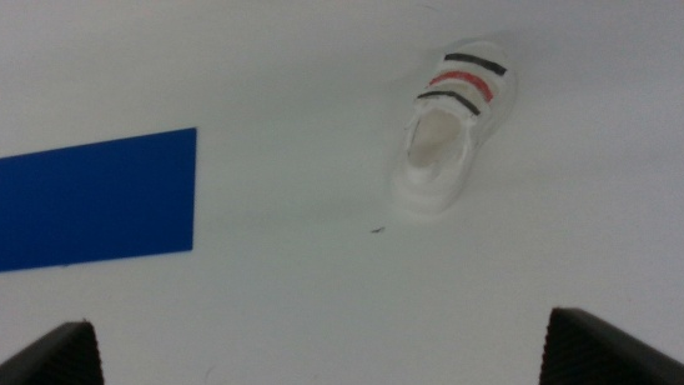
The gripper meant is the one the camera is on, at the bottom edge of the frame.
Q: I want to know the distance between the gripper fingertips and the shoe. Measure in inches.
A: 10.9 in
